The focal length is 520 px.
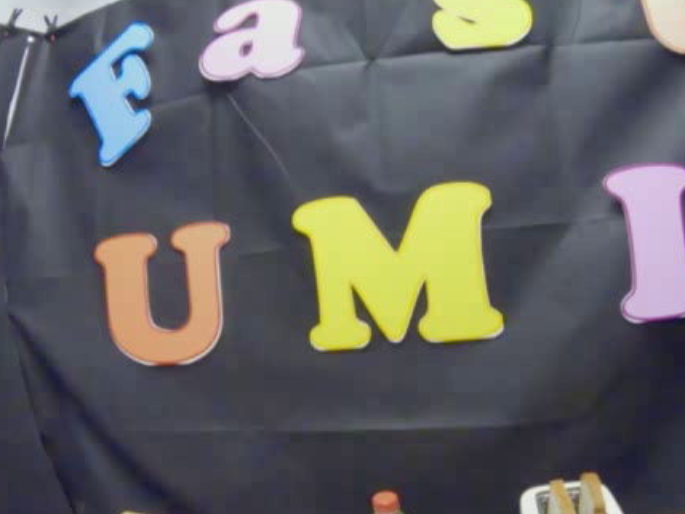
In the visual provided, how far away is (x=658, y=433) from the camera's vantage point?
73.1 centimetres

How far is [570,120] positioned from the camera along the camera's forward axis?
809mm

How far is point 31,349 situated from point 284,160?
29.90 inches

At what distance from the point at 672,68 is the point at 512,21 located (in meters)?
0.313

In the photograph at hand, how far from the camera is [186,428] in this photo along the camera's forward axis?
3.096 feet

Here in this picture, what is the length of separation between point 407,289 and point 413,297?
1.9cm

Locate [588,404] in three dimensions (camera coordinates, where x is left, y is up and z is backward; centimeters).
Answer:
(-41.2, -28.3, -76.9)

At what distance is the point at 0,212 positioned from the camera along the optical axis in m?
1.027

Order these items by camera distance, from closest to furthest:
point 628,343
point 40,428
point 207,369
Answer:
1. point 628,343
2. point 207,369
3. point 40,428

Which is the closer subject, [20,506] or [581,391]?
[581,391]

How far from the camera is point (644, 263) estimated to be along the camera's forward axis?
29.59 inches

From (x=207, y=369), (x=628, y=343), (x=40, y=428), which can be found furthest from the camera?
(x=40, y=428)

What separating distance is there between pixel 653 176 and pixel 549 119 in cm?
21.4

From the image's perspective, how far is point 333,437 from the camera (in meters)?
0.881

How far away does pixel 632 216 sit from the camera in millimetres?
761

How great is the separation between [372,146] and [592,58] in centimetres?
44.7

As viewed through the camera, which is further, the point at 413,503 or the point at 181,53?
the point at 181,53

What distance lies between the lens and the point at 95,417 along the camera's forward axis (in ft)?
3.206

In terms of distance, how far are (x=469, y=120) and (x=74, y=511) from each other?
4.397ft

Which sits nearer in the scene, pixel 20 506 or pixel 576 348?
pixel 576 348

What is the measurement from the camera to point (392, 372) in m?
0.866

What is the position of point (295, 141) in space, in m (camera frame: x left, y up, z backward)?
(0.091, 0.240, -0.918)

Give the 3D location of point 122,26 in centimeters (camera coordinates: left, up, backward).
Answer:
(54.0, 62.8, -101.2)
